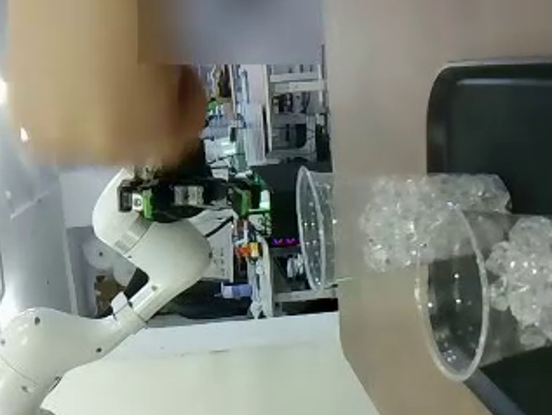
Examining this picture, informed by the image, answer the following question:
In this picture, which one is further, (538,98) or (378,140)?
(378,140)

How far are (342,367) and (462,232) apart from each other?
165.6 cm

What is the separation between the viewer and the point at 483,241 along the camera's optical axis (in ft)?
0.92

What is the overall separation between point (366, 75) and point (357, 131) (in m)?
0.09

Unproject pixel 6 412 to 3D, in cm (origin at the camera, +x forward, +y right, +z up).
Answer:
(73.5, -35.6, -26.3)

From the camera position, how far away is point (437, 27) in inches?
21.45

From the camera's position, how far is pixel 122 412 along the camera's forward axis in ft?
5.95

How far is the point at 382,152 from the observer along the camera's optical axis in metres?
0.74

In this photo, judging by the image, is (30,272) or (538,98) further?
(30,272)

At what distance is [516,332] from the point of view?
28.6 cm

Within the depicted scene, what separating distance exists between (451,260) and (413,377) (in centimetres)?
37.3

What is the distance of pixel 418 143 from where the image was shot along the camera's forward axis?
62.1 cm

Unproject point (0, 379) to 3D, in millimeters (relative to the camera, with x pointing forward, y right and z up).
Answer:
(745, -364, -220)

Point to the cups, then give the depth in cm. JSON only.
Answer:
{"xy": [497, 269], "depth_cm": 27.8}

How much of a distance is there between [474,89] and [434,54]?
9.1cm

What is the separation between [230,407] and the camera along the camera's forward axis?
1862 millimetres

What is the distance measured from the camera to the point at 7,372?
748 millimetres

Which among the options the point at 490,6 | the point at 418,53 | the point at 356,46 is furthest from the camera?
the point at 356,46
